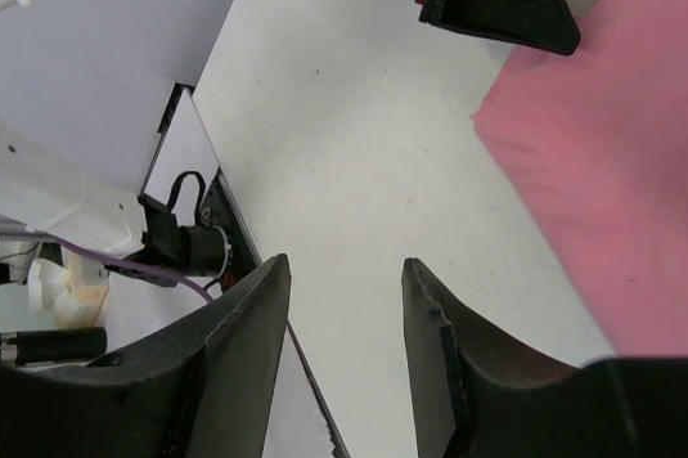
[request] In this picture, the pink t-shirt at column 650, row 191 is left of the gripper or right?
A) left
B) right
[reply] B) right
[request] Estimate how much forward motion is left before the fingertips draw even with the pink t-shirt at column 650, row 191.
A) 9.5 centimetres
B) 6.2 centimetres
[reply] A) 9.5 centimetres
